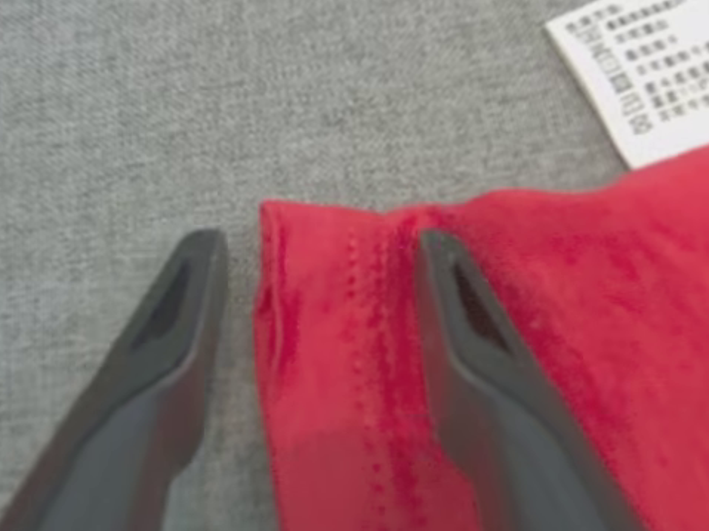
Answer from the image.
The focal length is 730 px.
shallower of the surface at (130, 153) and the surface at (496, 484): surface at (496, 484)
estimated depth of the surface at (244, 309) (inches): 4.2
measured depth of the surface at (654, 484) (inches): 3.7
